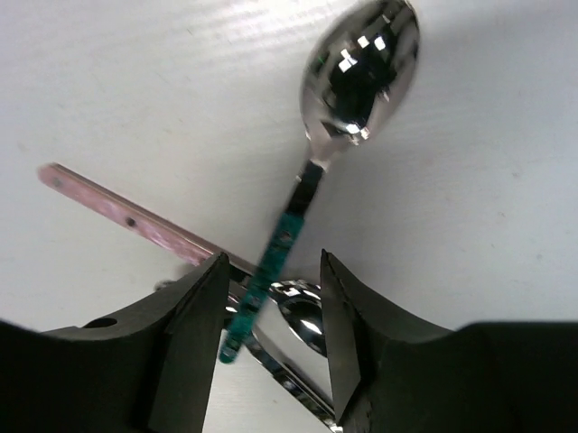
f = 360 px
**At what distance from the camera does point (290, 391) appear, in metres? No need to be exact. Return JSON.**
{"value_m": 0.24}

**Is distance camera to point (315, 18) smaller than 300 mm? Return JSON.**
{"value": true}

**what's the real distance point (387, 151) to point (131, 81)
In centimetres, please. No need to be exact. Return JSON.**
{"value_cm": 13}

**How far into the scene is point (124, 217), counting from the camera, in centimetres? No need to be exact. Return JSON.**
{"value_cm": 20}

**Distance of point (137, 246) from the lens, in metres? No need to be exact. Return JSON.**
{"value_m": 0.21}

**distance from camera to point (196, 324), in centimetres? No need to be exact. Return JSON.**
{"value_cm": 10}

